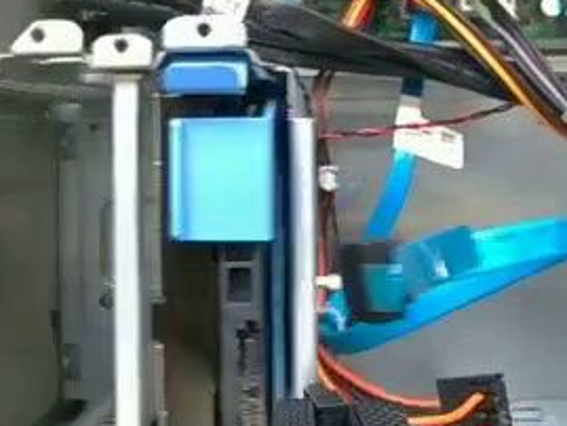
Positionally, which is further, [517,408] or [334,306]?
[517,408]

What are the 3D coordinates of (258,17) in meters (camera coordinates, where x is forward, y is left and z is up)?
(0.246, 0.008, 0.058)

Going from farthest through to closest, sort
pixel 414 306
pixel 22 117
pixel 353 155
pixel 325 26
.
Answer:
1. pixel 353 155
2. pixel 22 117
3. pixel 325 26
4. pixel 414 306

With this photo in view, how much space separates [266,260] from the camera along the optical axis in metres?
0.187

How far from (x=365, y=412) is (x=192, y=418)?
47 mm

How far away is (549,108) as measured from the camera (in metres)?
0.256

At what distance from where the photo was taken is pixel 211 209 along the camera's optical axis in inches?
7.02

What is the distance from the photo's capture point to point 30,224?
0.302m

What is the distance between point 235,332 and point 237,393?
13 millimetres

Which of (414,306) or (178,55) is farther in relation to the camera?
(414,306)

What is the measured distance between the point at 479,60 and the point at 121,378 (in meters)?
0.147

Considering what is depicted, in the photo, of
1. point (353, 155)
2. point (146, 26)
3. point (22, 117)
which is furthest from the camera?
point (353, 155)

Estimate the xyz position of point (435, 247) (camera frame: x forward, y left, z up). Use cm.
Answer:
(22.2, -4.0, -0.9)

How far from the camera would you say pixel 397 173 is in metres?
0.265

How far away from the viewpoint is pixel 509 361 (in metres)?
0.337

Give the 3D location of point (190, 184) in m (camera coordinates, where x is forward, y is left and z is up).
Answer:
(0.178, 0.020, 0.006)

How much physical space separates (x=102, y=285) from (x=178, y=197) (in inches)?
6.78

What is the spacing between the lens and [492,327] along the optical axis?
1.101 ft

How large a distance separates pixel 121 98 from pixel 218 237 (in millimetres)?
37

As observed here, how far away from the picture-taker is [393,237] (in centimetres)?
33.3

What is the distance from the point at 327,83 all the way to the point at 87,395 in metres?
0.164

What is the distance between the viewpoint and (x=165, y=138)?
17.9 centimetres
